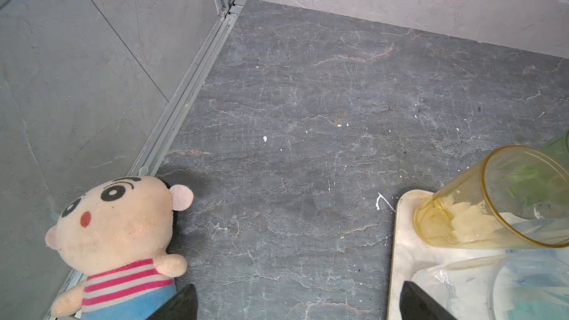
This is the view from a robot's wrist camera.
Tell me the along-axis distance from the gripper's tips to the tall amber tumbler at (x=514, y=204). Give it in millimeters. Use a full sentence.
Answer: In the pointing direction, the distance still to close between the jaws and the tall amber tumbler at (x=514, y=204) is 121 mm.
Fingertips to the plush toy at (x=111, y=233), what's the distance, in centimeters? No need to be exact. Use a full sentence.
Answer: The distance from the fingertips to the plush toy at (x=111, y=233) is 22 cm.
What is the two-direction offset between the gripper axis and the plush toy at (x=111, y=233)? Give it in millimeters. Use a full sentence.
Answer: To line the gripper up with the plush toy at (x=111, y=233) in its own frame, it should move 191 mm left and 54 mm down.
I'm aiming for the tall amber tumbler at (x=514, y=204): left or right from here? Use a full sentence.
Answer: For alignment with the tall amber tumbler at (x=514, y=204), the direction of travel is right.
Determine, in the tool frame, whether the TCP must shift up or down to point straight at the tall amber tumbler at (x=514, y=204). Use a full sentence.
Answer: For pointing at the tall amber tumbler at (x=514, y=204), the required vertical shift in the gripper's frame is down.
